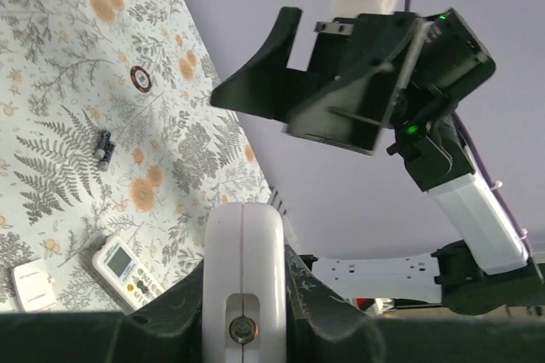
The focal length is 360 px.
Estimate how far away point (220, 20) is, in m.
0.72
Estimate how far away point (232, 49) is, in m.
0.75
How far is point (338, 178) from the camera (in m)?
0.87
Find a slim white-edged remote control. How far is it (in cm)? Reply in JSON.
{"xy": [130, 279], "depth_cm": 43.1}
